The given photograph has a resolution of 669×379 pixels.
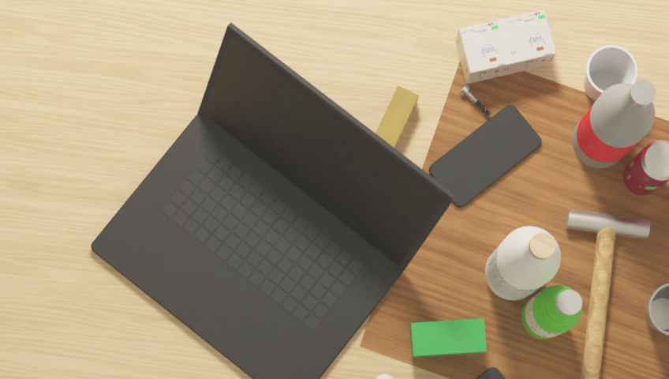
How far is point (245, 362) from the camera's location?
79.91 inches

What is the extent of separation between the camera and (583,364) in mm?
2025

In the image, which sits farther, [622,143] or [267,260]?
[267,260]

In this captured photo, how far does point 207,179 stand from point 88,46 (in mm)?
256

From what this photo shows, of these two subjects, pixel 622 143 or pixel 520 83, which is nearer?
pixel 622 143

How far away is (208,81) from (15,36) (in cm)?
30.5

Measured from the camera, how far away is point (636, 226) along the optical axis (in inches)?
80.49

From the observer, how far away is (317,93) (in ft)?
6.182

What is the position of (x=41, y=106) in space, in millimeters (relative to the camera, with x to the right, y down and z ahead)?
(-406, -114, 2098)

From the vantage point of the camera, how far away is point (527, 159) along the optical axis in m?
2.086

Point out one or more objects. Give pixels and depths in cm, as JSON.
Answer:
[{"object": "block", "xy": [447, 338], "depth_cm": 199.6}]

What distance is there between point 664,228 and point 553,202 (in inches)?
6.12

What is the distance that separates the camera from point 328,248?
6.736ft

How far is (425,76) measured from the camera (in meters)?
2.105

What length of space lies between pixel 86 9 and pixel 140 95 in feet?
0.477

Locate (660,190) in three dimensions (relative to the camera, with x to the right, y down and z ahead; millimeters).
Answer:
(448, 2, 2079)

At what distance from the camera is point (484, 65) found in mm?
2040
